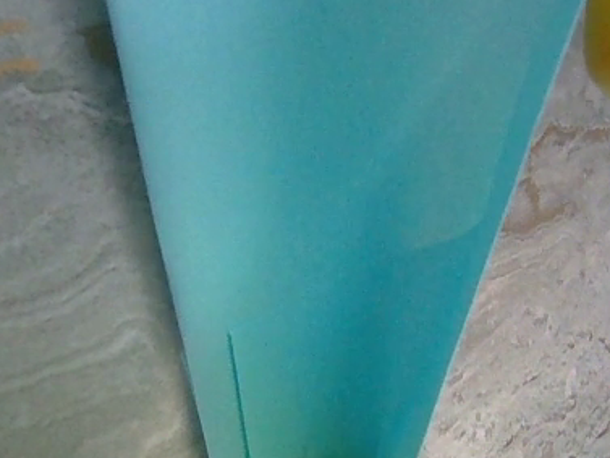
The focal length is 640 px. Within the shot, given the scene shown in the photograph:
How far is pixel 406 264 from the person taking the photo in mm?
87

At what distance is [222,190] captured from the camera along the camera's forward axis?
0.252 ft

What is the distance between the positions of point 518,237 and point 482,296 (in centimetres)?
1.6

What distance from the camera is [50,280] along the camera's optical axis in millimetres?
67

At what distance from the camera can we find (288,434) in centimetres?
8.3

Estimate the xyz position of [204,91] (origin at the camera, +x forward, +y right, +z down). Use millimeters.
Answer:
(75, -11, -15)

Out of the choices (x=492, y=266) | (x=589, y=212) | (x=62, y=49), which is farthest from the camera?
(x=589, y=212)

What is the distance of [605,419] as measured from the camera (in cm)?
14.7

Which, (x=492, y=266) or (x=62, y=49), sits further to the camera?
(x=492, y=266)

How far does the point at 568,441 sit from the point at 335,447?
0.247ft

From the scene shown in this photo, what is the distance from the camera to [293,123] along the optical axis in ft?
0.26

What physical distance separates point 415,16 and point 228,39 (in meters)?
0.02

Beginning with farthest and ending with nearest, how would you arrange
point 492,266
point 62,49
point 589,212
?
point 589,212, point 492,266, point 62,49

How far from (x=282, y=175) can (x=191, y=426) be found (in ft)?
0.11

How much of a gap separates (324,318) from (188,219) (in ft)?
0.07

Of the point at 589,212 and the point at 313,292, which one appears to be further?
the point at 589,212

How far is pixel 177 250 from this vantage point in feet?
0.24

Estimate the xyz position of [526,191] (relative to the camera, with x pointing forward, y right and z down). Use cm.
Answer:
(12.2, 4.4, -0.7)

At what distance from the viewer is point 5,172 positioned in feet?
0.21

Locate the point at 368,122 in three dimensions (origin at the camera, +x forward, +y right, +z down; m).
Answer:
(0.083, 0.008, -0.014)

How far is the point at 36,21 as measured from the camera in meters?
0.07

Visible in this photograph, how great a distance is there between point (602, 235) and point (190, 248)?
108mm

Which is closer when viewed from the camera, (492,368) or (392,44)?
(392,44)
